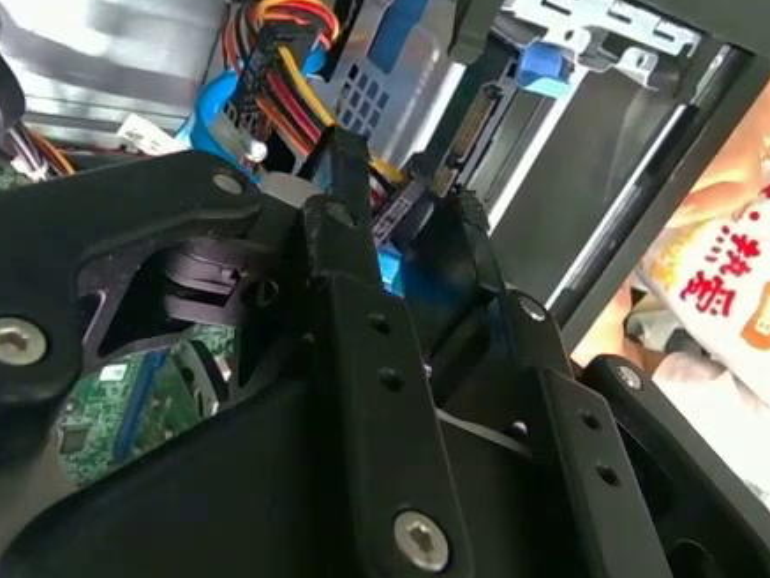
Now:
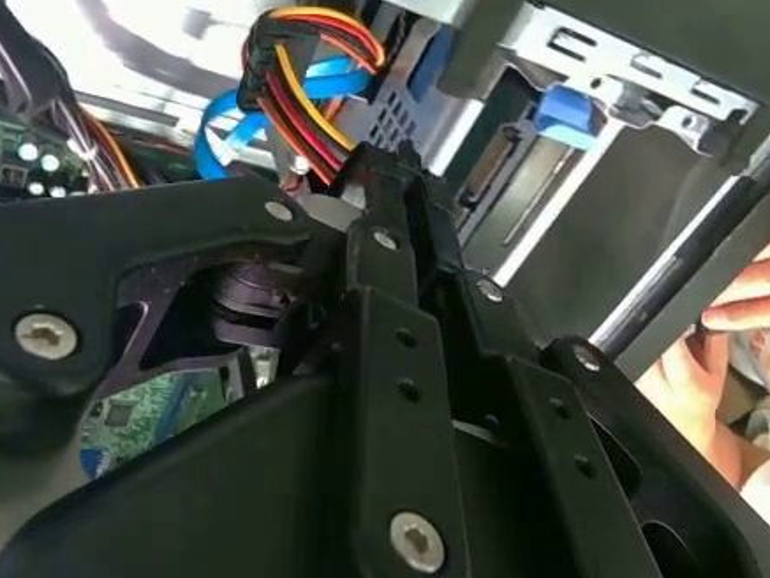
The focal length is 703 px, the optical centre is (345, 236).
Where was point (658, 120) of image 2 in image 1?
[616, 63]
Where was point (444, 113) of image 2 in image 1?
[422, 80]
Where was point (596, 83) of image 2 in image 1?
[569, 35]
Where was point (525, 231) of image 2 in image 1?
[505, 184]
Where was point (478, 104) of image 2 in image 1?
[460, 67]
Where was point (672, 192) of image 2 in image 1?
[620, 128]
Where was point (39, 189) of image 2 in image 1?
out of view
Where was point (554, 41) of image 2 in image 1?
out of view
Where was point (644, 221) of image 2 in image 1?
[596, 157]
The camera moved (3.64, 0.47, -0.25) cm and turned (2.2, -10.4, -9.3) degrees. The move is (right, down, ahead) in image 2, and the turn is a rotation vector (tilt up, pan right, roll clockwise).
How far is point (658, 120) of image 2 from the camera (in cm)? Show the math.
In image 1: (616, 63)
Lens distortion: small
Corrected for the turn = (616, 63) rotated by (-2.2, 10.4, 9.3) degrees = (798, 137)
Disparity in x = 798 - 658 = 140 px
Pixels from centre = 798 - 345 = 453 px
Depth = (focal length × move right - pixels from centre × move ahead) / disparity = (703 × 3.64 - 453 × (-0.25)) / 140 = (2558.92 - (-113.25)) / 140 = 2672.17 / 140 = 19.1 cm
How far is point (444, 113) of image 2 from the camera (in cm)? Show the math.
In image 1: (422, 80)
Lens distortion: small
Corrected for the turn = (422, 80) rotated by (-2.2, 10.4, 9.3) degrees = (577, 128)
Disparity in x = 577 - 444 = 133 px
Pixels from centre = 577 - 345 = 232 px
Depth = (focal length × move right - pixels from centre × move ahead) / disparity = (703 × 3.64 - 232 × (-0.25)) / 133 = (2558.92 - (-58)) / 133 = 2616.92 / 133 = 19.7 cm
